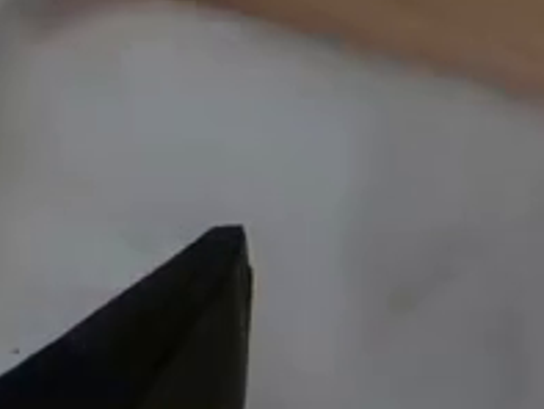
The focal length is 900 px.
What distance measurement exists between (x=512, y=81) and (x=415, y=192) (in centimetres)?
3.1

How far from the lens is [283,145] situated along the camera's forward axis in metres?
0.190

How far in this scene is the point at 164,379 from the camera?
0.072 meters

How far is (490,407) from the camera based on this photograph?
16.1 centimetres

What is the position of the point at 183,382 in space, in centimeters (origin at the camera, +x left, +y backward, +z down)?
(0.7, -7.7, 1.4)

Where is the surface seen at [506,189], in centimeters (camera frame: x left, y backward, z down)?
(-4.6, -17.4, -0.3)

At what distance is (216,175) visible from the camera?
0.193 meters

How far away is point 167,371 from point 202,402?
1.2cm

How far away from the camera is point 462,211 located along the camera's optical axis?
0.176m

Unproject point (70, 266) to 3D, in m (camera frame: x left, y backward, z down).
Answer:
(0.043, -0.200, 0.013)

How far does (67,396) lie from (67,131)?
0.146 meters

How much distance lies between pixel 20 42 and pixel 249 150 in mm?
64

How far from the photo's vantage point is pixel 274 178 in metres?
0.189

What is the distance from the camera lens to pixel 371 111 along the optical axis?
0.187 m

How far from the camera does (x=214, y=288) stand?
86mm

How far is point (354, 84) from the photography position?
0.625 ft

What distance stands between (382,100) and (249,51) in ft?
0.106
